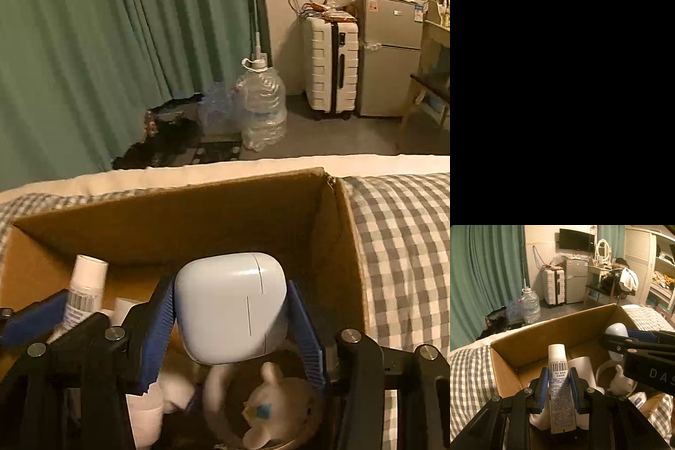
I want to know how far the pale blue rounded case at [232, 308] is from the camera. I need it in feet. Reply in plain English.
That's 0.4 ft.
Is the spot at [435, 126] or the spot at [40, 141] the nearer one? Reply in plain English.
It's the spot at [40, 141].
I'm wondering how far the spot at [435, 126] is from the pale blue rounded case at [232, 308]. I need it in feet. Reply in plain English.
The distance is about 6.4 ft.
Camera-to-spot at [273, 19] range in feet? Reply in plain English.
About 4.5 ft from the camera.
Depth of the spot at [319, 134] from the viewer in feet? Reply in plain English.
4.6 ft.
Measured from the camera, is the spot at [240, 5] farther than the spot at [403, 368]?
yes
